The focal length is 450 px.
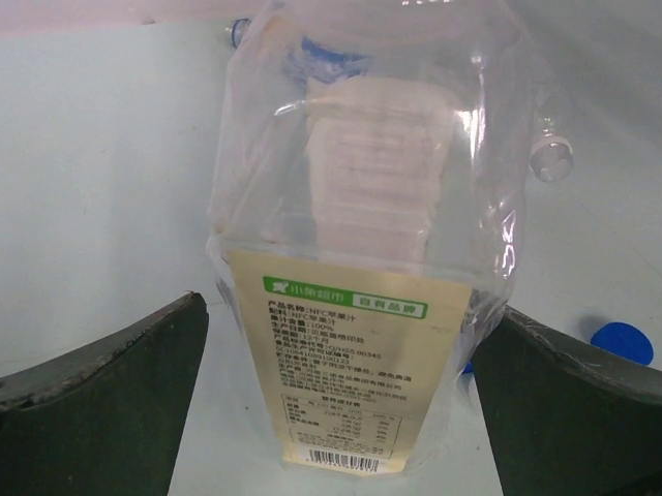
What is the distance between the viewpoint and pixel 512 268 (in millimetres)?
290

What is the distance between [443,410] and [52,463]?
199 mm

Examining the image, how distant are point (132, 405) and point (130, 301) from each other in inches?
7.48

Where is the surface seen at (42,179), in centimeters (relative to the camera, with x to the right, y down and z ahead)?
(-21.9, -5.2, 33.9)

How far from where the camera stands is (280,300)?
108mm

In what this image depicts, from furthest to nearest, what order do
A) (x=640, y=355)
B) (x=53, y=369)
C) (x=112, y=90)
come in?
(x=112, y=90) > (x=640, y=355) > (x=53, y=369)

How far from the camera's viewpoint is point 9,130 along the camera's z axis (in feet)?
1.235

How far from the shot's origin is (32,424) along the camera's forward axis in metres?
0.067

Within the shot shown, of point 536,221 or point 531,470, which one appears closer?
point 531,470

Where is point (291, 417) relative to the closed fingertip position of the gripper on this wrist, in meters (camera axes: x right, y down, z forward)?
(-0.014, 0.041, 0.005)

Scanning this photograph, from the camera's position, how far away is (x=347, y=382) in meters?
0.129

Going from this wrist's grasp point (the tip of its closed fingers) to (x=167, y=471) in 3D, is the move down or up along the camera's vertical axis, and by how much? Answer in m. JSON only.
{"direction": "down", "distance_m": 0.041}

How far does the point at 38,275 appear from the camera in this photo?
28.2 cm

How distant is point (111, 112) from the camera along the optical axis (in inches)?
15.61

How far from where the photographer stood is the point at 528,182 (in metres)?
0.351

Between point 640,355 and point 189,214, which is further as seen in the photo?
point 189,214

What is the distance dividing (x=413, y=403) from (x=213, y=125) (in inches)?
12.71

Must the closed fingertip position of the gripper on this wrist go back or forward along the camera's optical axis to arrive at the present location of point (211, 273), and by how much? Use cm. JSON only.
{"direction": "forward", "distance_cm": 13.7}

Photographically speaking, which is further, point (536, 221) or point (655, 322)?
point (536, 221)

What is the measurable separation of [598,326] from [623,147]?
0.664 feet

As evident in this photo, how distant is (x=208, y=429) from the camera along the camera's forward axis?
224mm

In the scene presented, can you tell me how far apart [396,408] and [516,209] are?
0.237 m

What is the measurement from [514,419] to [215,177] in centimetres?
28.6

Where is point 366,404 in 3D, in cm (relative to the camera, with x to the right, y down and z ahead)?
(1.1, 4.8, 13.7)

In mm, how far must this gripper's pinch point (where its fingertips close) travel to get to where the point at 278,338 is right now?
34

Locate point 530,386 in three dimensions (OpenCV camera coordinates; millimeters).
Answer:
(44, 30, 96)

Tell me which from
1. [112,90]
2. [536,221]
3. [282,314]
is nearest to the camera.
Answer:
[282,314]
